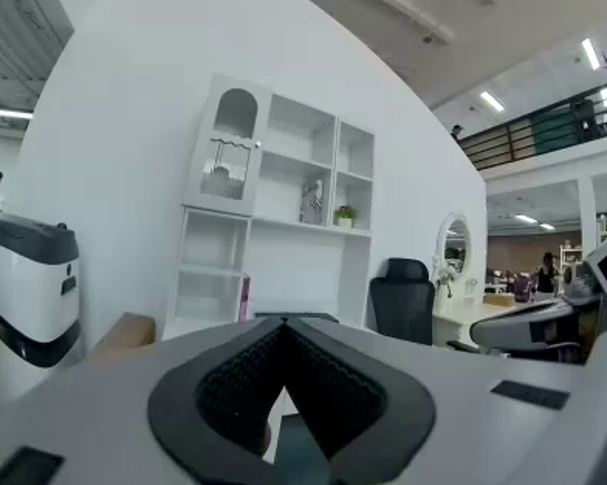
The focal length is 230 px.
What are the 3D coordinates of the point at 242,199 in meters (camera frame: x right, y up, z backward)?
(-0.270, 0.188, -0.989)

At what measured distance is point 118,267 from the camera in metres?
1.05

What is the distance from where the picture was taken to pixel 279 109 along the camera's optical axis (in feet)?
3.90

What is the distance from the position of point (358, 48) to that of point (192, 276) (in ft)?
7.54

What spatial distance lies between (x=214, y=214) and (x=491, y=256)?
8.31 metres

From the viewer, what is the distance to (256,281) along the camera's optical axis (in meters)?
1.34

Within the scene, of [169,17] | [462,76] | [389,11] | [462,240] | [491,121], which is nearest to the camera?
[169,17]

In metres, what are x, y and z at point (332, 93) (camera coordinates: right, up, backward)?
(0.235, 1.114, -1.531)

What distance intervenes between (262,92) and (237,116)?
181 mm

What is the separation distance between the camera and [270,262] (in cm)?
137.8

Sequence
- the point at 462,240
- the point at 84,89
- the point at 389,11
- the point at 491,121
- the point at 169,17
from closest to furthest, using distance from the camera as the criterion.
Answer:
the point at 84,89 → the point at 169,17 → the point at 462,240 → the point at 389,11 → the point at 491,121

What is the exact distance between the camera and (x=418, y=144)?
1.93 meters

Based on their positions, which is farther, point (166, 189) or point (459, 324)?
point (459, 324)

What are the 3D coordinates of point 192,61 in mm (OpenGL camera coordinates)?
(-711, 1151, -1116)

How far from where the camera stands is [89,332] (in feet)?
3.23

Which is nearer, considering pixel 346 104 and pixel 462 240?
pixel 346 104

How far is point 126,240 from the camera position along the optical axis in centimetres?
106.6

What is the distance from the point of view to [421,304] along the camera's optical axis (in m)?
1.69

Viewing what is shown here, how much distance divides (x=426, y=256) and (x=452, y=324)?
2.031 feet

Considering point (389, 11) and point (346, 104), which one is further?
point (389, 11)

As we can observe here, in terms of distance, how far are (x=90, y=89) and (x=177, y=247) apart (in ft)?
3.96

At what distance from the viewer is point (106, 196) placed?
100.3 cm

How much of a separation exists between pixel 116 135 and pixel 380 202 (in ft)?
5.97
